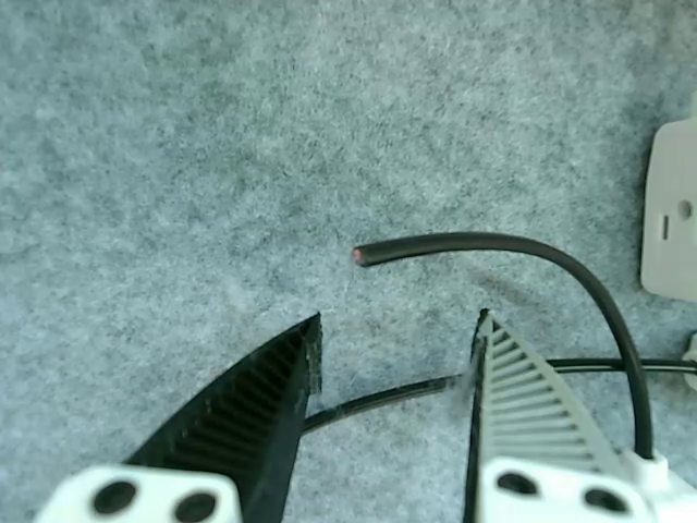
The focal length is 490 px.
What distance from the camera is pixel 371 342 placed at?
5.52 inches

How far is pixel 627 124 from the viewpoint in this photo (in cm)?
14.2

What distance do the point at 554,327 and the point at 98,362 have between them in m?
0.130

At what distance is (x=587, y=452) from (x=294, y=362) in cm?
6.1

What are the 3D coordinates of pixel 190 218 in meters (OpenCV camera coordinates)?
(-0.042, -0.011, 0.131)

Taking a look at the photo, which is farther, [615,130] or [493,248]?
[615,130]

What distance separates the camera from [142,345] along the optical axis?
0.438ft

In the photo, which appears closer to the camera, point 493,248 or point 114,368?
point 493,248

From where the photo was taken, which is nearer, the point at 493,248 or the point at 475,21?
the point at 493,248

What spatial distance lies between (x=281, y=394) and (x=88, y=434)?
0.069 m

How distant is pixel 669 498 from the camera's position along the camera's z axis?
128mm

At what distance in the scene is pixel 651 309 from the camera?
15.0 cm

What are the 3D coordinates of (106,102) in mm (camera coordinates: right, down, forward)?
(-61, -40, 125)

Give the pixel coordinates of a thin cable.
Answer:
(373, 400)

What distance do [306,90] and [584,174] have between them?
0.270 feet

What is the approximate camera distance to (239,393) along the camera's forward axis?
0.325 ft

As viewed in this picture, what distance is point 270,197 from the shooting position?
0.132 metres

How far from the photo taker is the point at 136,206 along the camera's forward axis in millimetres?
129
